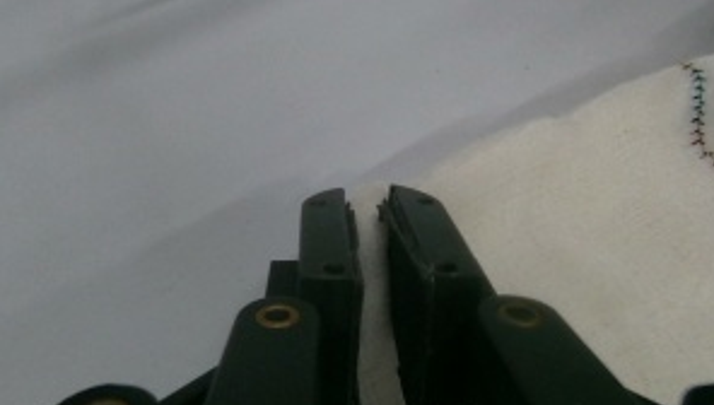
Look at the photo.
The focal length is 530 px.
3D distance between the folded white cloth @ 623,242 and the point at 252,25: 10.4 centimeters
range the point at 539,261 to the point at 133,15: 11.7 centimeters
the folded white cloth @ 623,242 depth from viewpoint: 10.3 centimeters
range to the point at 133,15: 13.5 centimeters
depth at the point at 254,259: 11.4 centimeters
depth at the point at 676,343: 9.7 centimeters
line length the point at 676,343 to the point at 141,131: 11.9 centimeters
